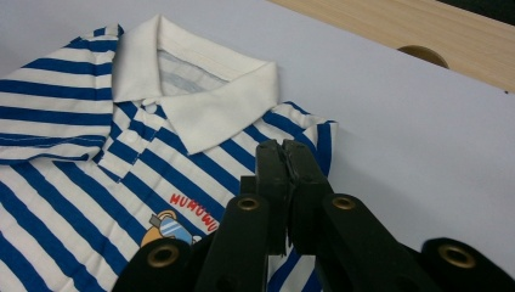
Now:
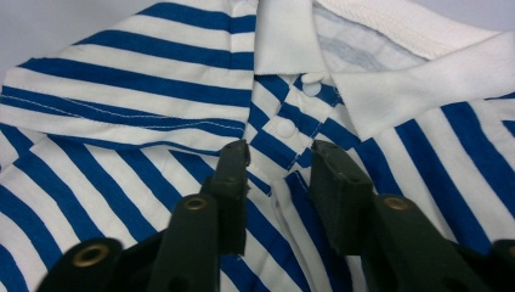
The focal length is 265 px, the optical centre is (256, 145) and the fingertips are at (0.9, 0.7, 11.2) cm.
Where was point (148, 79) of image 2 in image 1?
[33, 112]
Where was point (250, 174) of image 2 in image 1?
[105, 169]
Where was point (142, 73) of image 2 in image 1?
[28, 108]
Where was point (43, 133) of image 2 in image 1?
out of view
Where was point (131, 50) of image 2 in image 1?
[18, 93]
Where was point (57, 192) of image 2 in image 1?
out of view
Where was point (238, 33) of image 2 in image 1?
[100, 75]
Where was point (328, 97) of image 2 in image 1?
[161, 113]
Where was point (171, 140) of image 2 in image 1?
[48, 152]
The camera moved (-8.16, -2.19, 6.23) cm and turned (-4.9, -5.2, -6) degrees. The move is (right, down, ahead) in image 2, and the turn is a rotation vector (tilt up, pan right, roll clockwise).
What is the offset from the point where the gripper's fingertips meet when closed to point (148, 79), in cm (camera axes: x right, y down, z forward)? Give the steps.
Same point in image 1: (33, 112)
Lens distortion: small
With the camera's turn undone = (33, 112) rotated by (4.9, 5.2, 6) degrees = (73, 71)
Parallax in x = 73 − 148 = -75 px
Pixels from centre = 73 − 256 = -183 px
Depth = (focal length × move right − pixels from centre × move ahead) / parallax = (265 × (-8.16) − (-183) × 6.23) / (-75) = (-2162.4 − (-1140.09)) / (-75) = -1022.31 / (-75) = 13.6 cm
Right of the camera = (x − centre x) × depth / focal length = (148 − 256) × 13.6 / 265 = -5.5 cm
Down from the camera = (y − centre y) × depth / focal length = (79 − 145) × 13.6 / 265 = -3.4 cm
From the fingertips = (right, down, depth) − fingertips = (-5.5, -3.4, 13.6) − (0.9, 0.7, 11.2) = (-6.4, -4.1, 2.4) cm
If I closed now, would that point be between the fingertips? no
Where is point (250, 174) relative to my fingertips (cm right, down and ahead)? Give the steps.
Same point in image 1: (105, 169)
Lens distortion: small
With the camera's turn undone = (105, 169) rotated by (4.9, 5.2, 6) degrees = (135, 132)
Parallax in x = 135 − 250 = -115 px
Pixels from centre = 135 − 256 = -121 px
Depth = (focal length × move right − pixels from centre × move ahead) / parallax = (265 × (-8.16) − (-121) × 6.23) / (-115) = (-2162.4 − (-753.83)) / (-115) = -1408.57 / (-115) = 12.2 cm
Right of the camera = (x − centre x) × depth / focal length = (250 − 256) × 12.2 / 265 = -0.3 cm
Down from the camera = (y − centre y) × depth / focal length = (174 − 145) × 12.2 / 265 = 1.3 cm
From the fingertips = (right, down, depth) − fingertips = (-0.3, 1.3, 12.2) − (0.9, 0.7, 11.2) = (-1.2, 0.6, 1.0) cm
If I closed now, would that point be between the fingertips? maybe
